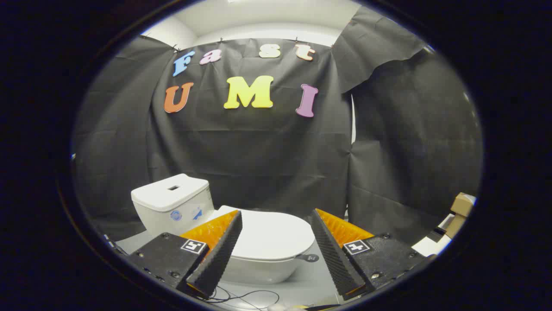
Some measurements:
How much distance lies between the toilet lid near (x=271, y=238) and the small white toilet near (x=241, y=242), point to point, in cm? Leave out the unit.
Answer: 11.6
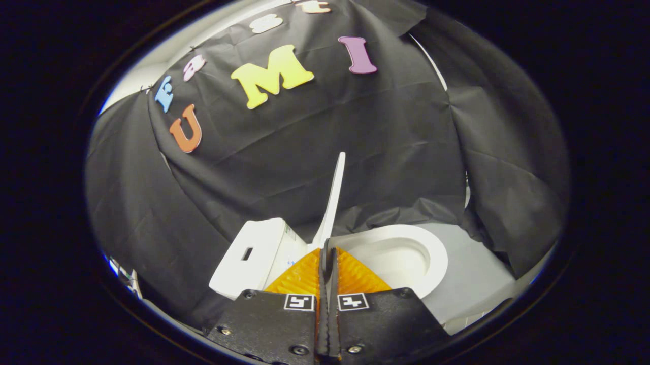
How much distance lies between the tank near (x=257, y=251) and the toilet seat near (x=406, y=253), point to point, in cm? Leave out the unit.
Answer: 45.8
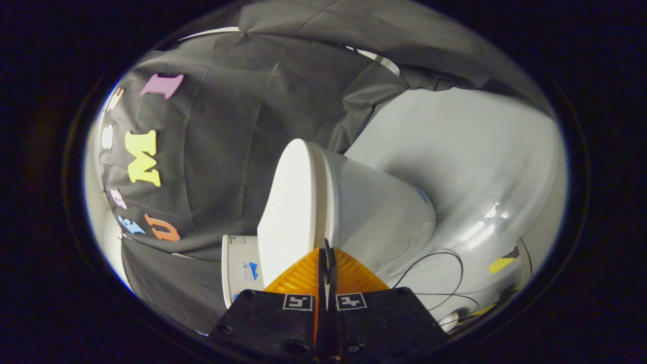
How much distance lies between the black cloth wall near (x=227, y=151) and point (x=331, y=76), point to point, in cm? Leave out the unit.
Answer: 76.4
